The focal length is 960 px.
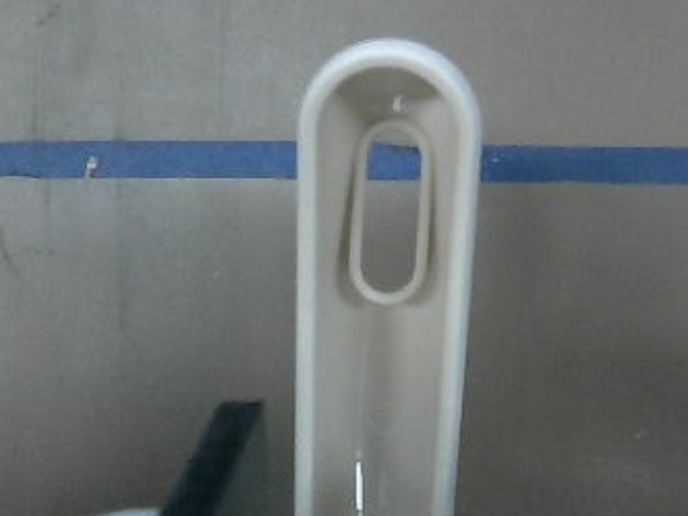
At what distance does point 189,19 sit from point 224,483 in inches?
6.42

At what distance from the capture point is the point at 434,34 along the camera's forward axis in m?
0.250

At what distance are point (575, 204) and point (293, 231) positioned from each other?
7.5 centimetres

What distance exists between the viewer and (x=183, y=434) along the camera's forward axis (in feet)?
0.857

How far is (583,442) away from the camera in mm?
246

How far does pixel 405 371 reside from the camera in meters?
0.251

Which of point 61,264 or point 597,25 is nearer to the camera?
point 597,25

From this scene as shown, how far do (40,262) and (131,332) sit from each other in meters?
0.031

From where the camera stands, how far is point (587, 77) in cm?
24.4

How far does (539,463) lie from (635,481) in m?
0.025

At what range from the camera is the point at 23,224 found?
267 millimetres

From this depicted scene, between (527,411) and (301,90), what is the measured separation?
0.103m

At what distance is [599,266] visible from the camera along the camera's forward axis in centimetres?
24.5

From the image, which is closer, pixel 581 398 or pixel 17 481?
pixel 581 398

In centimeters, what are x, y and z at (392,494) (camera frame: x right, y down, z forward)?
(1.3, 6.1, 25.2)

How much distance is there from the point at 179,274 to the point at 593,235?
0.361 ft

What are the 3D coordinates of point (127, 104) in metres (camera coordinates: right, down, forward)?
(-0.057, -0.041, 0.262)

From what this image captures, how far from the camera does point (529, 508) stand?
9.78 inches

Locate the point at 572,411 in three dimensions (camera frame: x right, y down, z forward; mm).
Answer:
(59, 40, 247)

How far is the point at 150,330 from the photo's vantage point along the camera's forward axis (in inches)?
10.32
